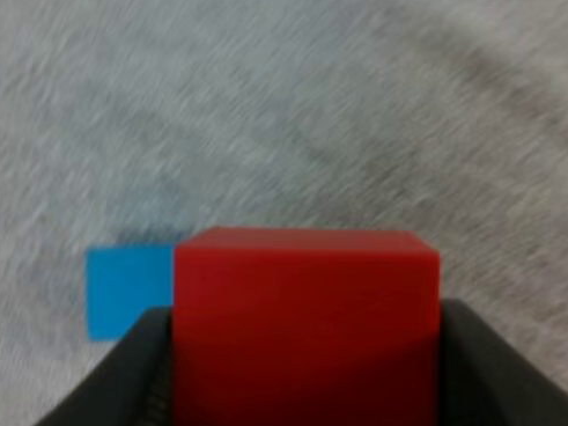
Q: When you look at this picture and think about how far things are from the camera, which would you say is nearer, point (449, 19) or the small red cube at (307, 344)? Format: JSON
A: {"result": "small red cube at (307, 344)"}
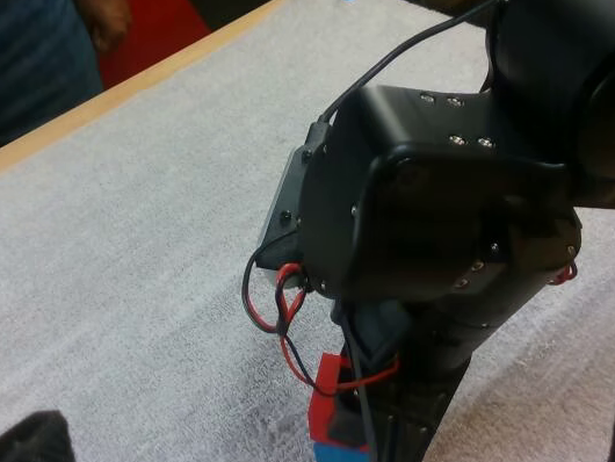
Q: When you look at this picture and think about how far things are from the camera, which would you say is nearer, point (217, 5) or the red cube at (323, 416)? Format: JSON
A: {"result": "red cube at (323, 416)"}
